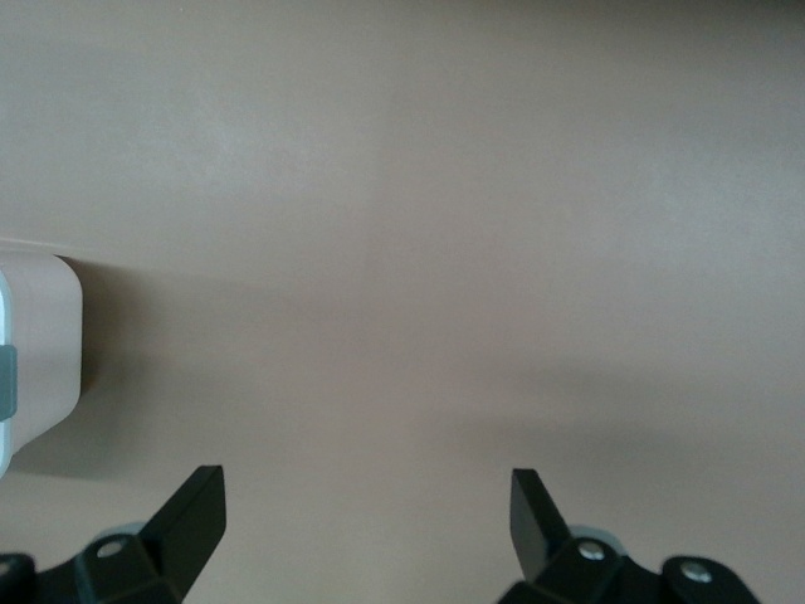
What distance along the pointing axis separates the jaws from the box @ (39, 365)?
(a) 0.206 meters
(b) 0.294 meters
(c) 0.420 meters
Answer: b
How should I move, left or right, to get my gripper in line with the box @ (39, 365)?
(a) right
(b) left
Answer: b
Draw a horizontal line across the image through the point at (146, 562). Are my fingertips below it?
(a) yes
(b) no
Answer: b
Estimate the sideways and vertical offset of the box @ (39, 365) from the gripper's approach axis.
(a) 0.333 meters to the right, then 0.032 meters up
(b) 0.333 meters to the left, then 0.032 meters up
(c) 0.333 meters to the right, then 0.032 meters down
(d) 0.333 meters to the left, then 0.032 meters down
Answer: d
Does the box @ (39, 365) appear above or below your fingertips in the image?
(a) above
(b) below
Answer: a
